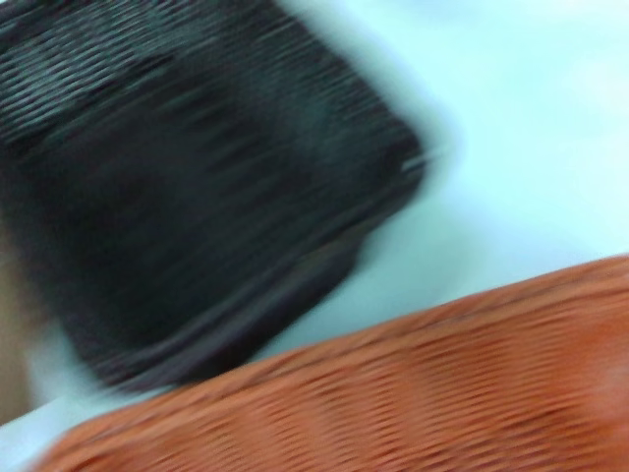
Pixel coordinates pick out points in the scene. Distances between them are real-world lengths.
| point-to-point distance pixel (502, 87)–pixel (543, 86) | 3 cm. |
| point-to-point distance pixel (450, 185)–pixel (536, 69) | 13 cm. |
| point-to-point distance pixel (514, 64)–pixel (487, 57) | 2 cm. |
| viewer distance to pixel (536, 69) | 45 cm. |
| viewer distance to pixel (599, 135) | 41 cm. |
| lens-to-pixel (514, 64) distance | 45 cm. |
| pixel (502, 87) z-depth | 44 cm. |
